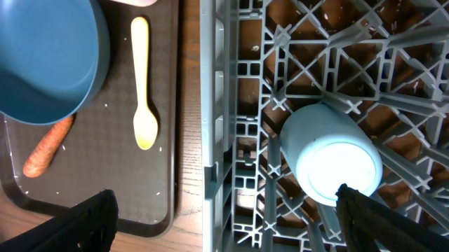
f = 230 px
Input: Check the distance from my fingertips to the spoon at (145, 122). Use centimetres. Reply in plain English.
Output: Straight-line range from the fingertips to the spoon at (145, 122): 22.2 centimetres.
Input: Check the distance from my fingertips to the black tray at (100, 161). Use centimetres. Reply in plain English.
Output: Straight-line range from the fingertips to the black tray at (100, 161): 29.1 centimetres.
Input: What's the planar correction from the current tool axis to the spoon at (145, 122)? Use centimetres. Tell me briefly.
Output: It's 9.9 centimetres to the left and 4.7 centimetres down.
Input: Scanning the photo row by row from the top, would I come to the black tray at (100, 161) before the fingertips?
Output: Yes.
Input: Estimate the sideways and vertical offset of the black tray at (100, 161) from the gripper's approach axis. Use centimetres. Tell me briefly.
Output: Move 17.7 centimetres to the left and 11.3 centimetres down.
